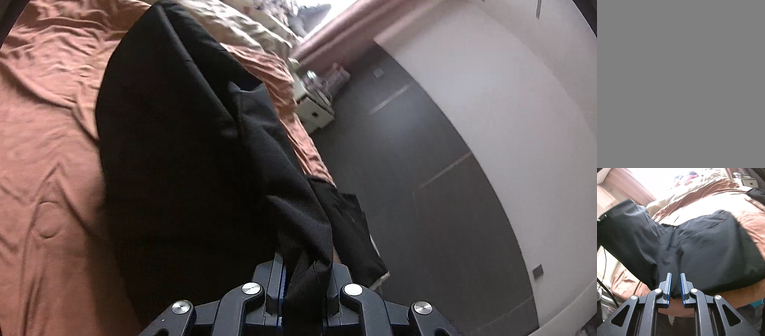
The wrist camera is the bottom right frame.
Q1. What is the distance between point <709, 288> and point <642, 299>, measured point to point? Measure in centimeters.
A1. about 11.7 cm

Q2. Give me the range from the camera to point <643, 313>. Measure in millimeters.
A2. about 45 mm

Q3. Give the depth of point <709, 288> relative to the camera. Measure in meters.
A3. about 0.134 m

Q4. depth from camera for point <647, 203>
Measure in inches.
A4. about 57.4 in

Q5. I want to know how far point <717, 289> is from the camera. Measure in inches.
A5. about 5.2 in

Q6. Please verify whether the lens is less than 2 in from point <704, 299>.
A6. nope

